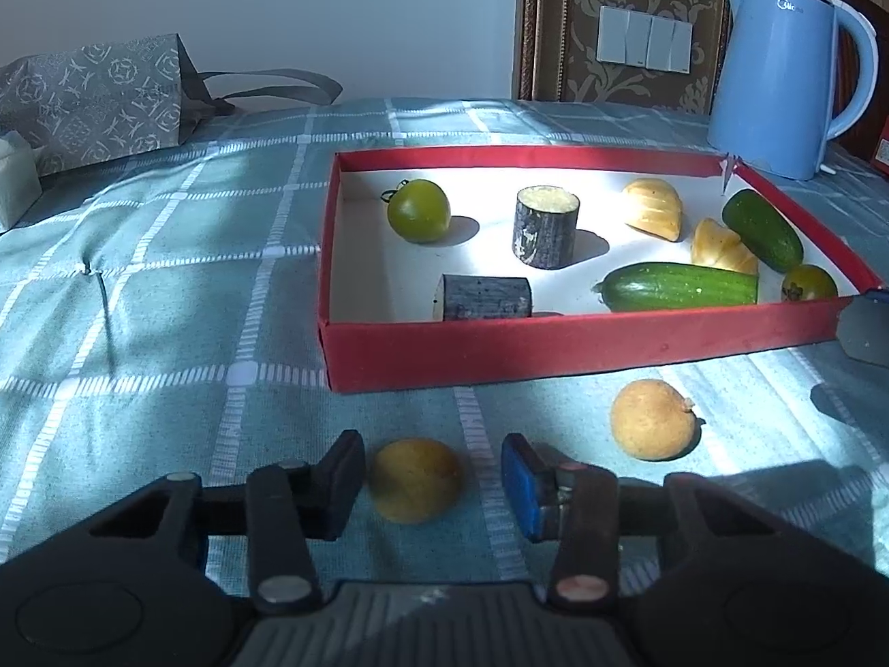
- Camera-to-red tray at (380, 338) range, in cm?
- 17.3 cm
- How far does the green tomato at (417, 208) lie from the point of view of this shot, in cm?
- 26.4 cm
- In the real world, how wide is the green tomato at (417, 208), in cm?
- 3.4 cm
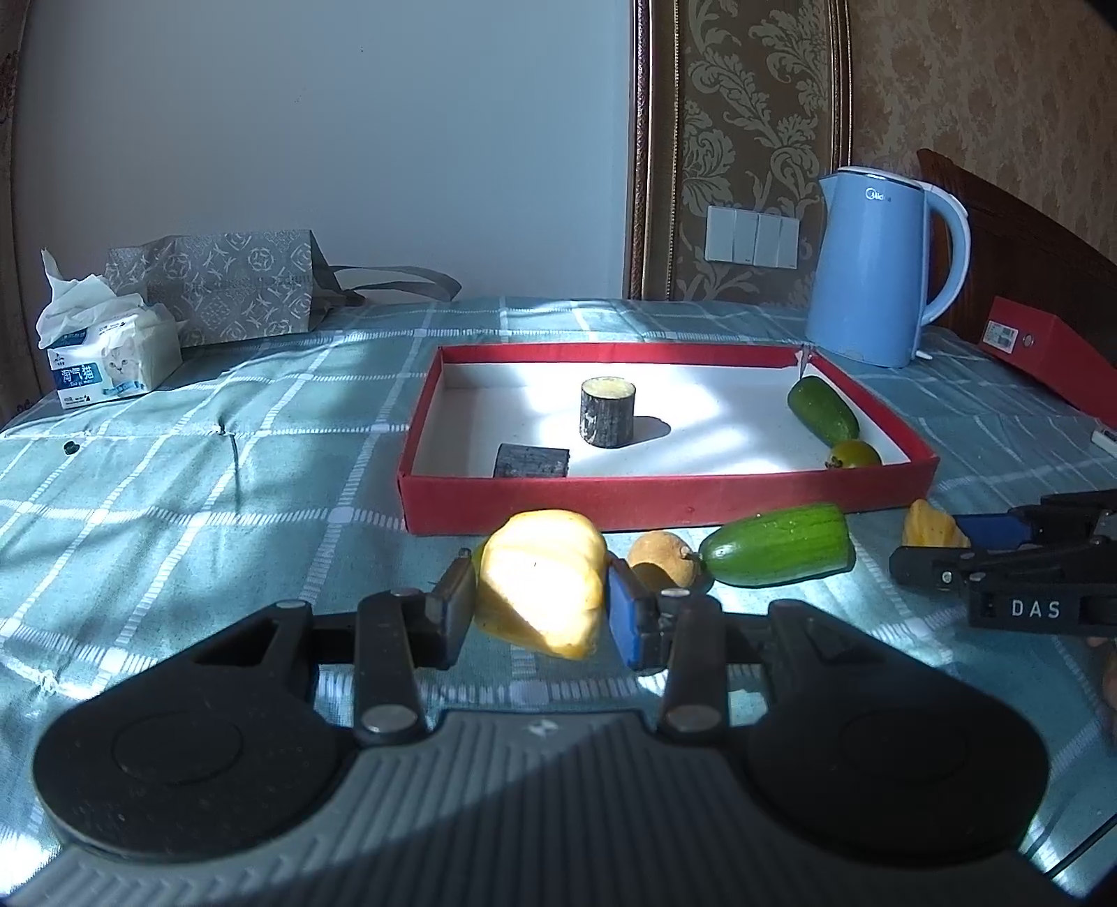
- Camera-to-shallow red box at (723, 395) range, in cm?
- 38.9 cm
- How far does the short cucumber at (796, 543) lie from the point of view of this shot, in cm?
- 20.3 cm
- In the real world, how wide is the dark sugarcane segment at (607, 417), in cm?
- 3.2 cm
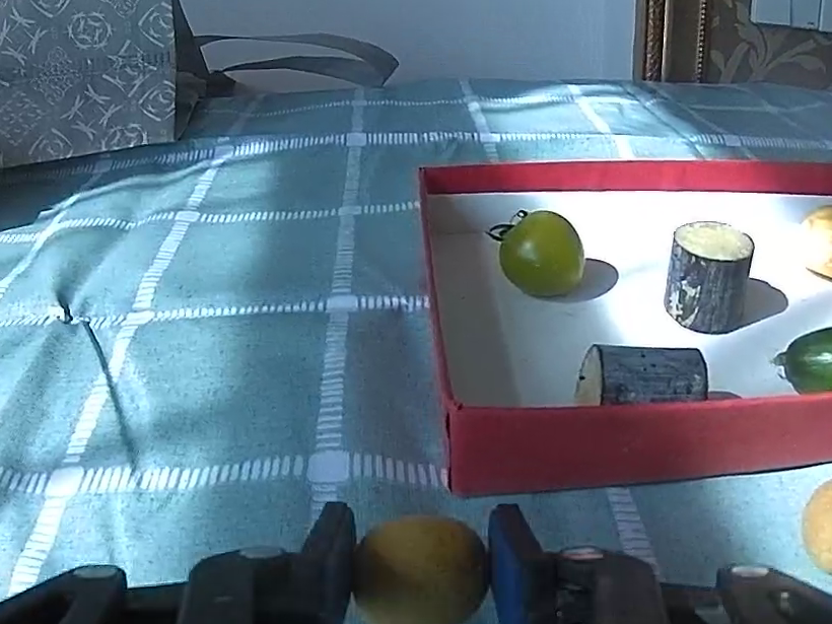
- Camera-to-red tray at (501, 449) range, in cm?
- 20.8 cm
- How far does the green tomato at (541, 252) lie from the point of view of this shot, in cm?
- 29.7 cm
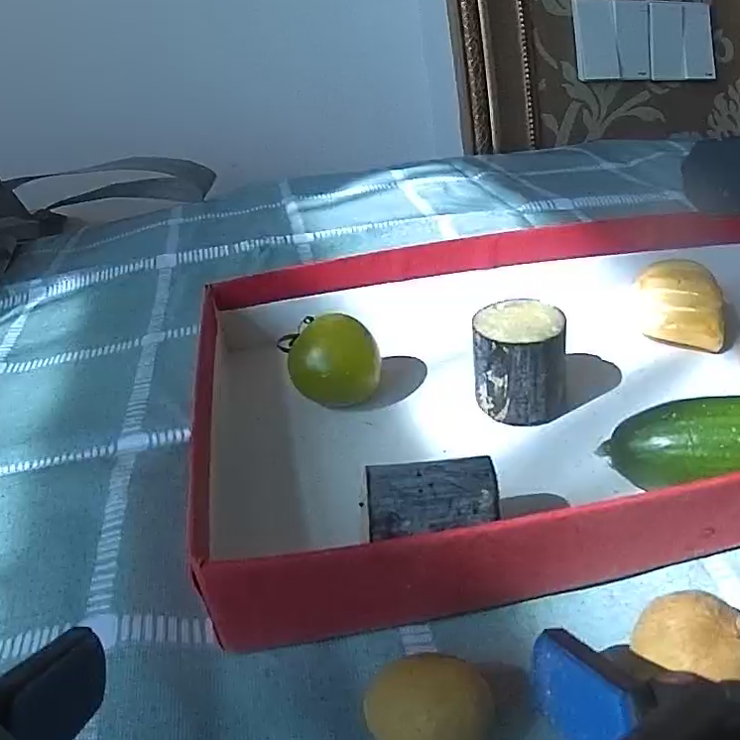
- Camera-to-red-rimmed white tray at (284, 563) range, in cm?
- 17.0 cm
- How far does the green tomato at (333, 357) lie from the point of view of this shot, in cm?
- 26.5 cm
